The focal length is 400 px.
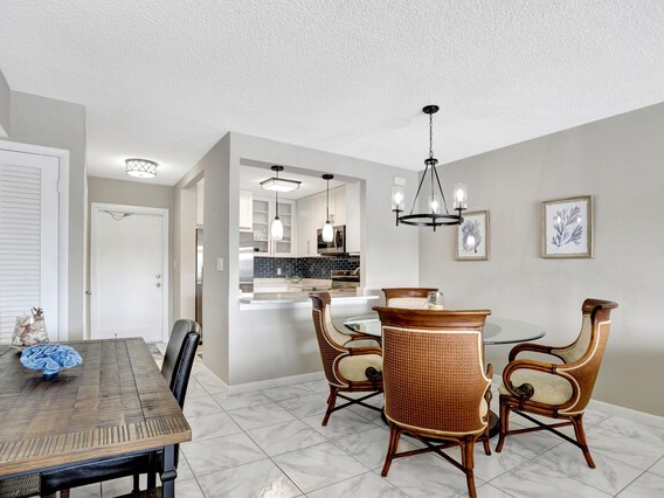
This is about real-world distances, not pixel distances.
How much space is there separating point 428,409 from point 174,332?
138cm

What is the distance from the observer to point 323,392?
3.66 meters

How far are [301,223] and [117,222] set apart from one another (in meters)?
2.86

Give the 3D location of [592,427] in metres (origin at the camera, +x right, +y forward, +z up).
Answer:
(1.90, 2.85, -1.30)

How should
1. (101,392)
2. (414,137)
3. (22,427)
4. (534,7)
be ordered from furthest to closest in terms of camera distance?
1. (414,137)
2. (534,7)
3. (101,392)
4. (22,427)

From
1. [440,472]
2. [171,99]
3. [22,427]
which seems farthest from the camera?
[171,99]

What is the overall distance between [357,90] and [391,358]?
1.80 meters

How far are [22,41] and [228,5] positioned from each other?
1248 mm

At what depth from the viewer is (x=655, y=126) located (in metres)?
2.88

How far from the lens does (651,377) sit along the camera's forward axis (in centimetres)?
286

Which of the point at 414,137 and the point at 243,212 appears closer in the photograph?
the point at 414,137

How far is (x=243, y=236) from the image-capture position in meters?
6.35

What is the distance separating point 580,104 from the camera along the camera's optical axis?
289 cm

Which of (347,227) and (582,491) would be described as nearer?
(582,491)

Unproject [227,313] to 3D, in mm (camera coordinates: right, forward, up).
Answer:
(-947, 3631, -589)

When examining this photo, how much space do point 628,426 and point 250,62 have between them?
11.9ft

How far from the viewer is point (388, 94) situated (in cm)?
278

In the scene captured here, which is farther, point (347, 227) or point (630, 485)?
point (347, 227)

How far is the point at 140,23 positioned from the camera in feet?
6.71

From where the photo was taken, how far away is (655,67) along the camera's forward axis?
92.6 inches

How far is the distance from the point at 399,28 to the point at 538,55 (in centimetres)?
86

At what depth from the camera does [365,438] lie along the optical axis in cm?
267

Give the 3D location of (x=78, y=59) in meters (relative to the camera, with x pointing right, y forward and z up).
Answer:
(-1.50, 2.40, 1.13)
